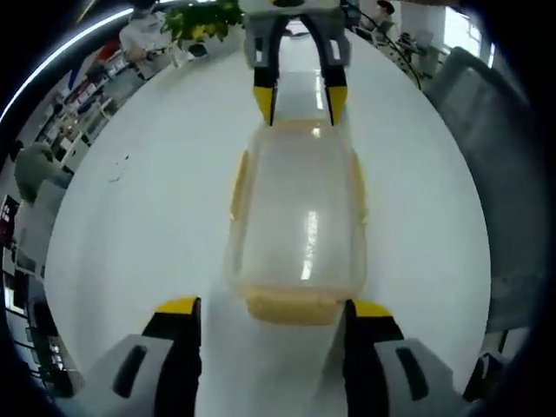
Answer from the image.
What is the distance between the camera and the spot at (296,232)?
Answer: roughly 14.9 cm
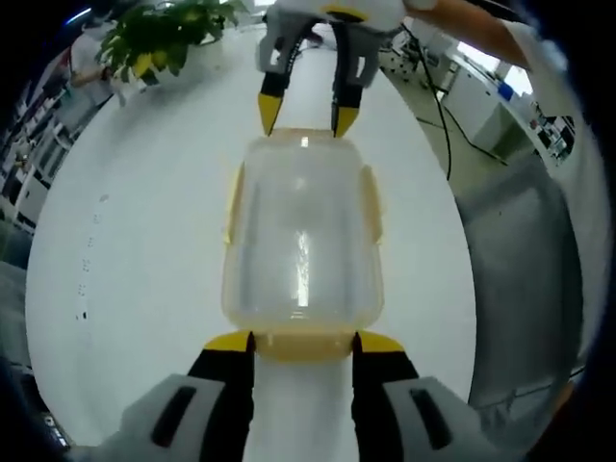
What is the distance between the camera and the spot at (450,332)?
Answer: roughly 18.4 cm
